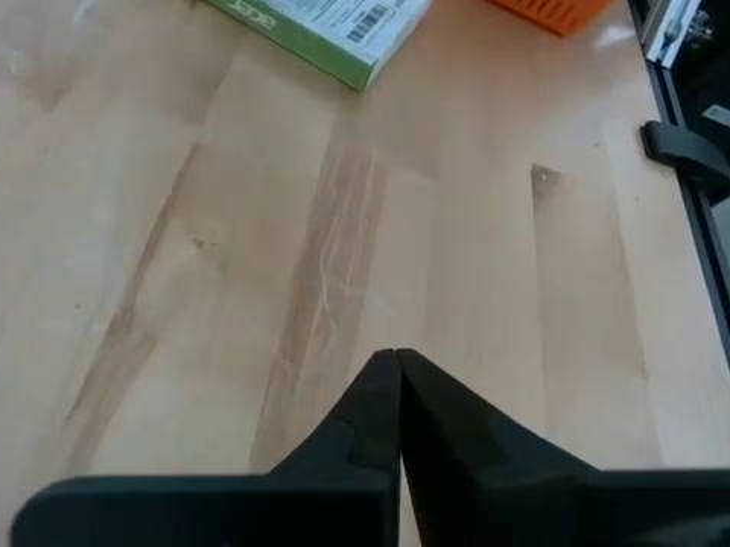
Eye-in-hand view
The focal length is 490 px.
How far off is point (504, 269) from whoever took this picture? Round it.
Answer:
~19 cm
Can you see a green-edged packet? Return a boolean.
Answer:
true
